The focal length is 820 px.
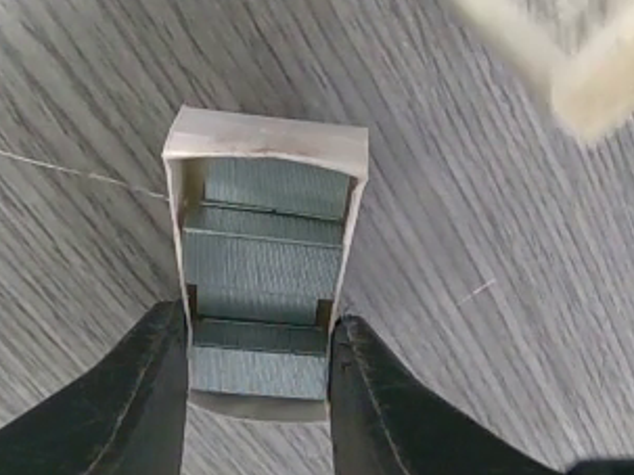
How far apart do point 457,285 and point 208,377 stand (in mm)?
60

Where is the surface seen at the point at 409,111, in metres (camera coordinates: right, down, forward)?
(0.017, -0.023, 0.153)

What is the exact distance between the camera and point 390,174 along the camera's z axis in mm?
158

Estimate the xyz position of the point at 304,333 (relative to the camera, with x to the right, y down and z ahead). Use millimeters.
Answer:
(-2, 16, 138)

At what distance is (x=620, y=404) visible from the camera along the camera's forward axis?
0.663ft

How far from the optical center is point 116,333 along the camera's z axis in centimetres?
15.7

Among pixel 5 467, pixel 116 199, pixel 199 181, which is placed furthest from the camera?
pixel 116 199

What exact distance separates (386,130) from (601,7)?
0.202ft

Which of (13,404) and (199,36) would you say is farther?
(13,404)

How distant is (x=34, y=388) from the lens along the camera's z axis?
15.7 cm

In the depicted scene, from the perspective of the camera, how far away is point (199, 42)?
13.7cm

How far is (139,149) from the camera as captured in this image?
0.467 ft

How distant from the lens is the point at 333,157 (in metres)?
0.12

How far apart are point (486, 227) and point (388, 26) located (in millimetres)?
48

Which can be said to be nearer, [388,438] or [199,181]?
[388,438]

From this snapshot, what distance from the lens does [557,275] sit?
0.18 metres

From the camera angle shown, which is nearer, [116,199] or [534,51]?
[534,51]

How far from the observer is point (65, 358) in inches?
6.15

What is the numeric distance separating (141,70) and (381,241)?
0.191ft

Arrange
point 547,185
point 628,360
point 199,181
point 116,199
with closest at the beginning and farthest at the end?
point 199,181 → point 116,199 → point 547,185 → point 628,360

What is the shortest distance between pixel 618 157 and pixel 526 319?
1.56 inches

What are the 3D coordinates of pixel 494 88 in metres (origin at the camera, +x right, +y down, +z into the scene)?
(0.033, -0.028, 0.156)
